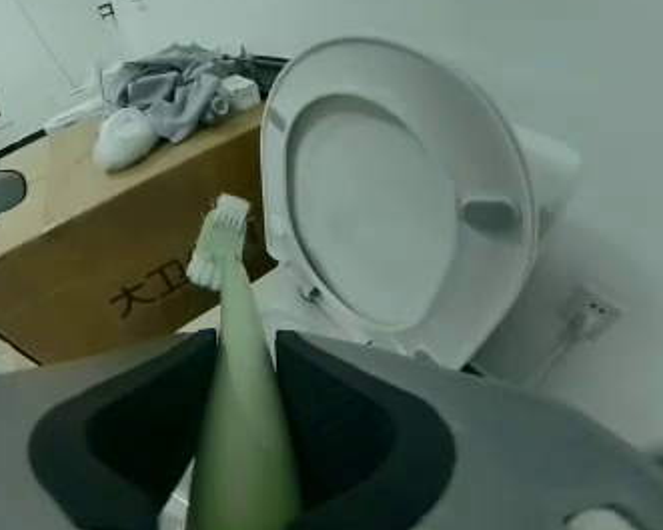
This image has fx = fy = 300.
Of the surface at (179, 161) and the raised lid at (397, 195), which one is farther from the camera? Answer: surface at (179, 161)
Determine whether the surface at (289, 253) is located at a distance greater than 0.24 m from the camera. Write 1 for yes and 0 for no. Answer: 1
